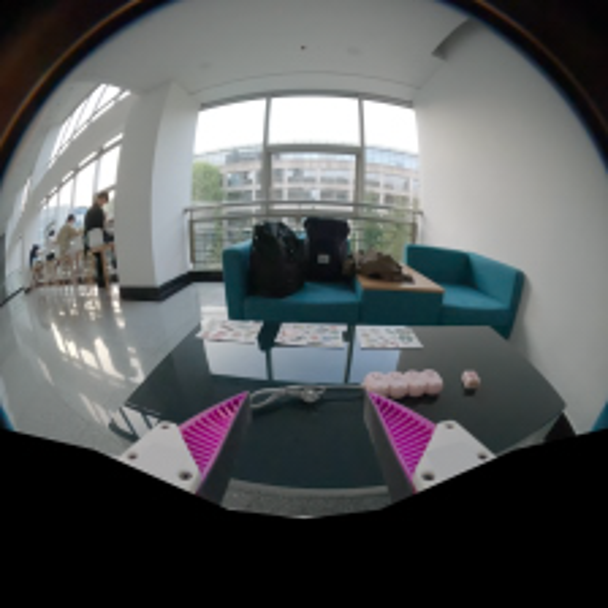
<question>Point 204,213 is how far from the camera?
a) 6.38 m
b) 3.21 m
c) 25.31 m
d) 12.71 m</question>
<answer>b</answer>
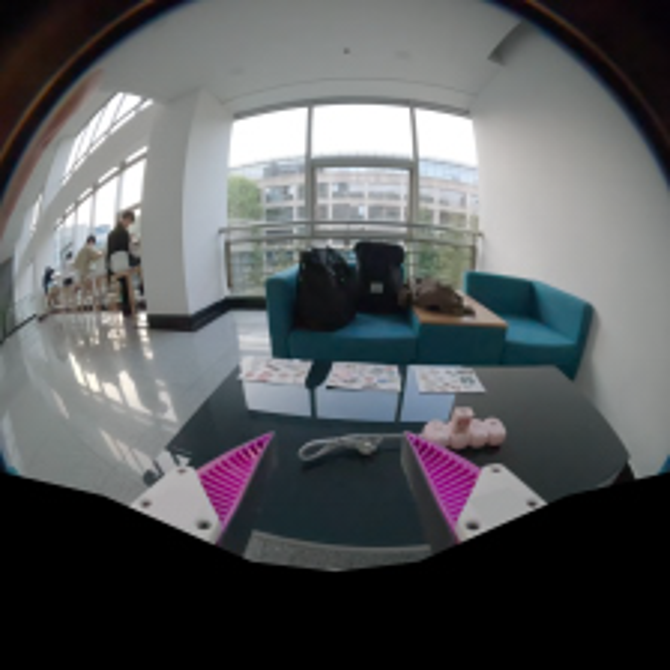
<question>Point 417,195 is how far from the camera?
a) 2.85 m
b) 0.74 m
c) 5.58 m
d) 1.45 m</question>
<answer>a</answer>
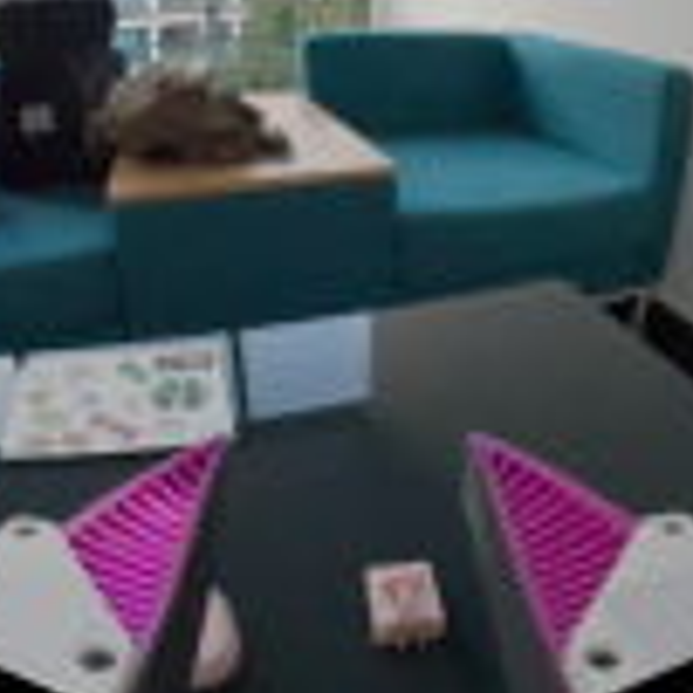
<question>Point 319,504 is how far from the camera?
a) 0.30 m
b) 0.44 m</question>
<answer>b</answer>
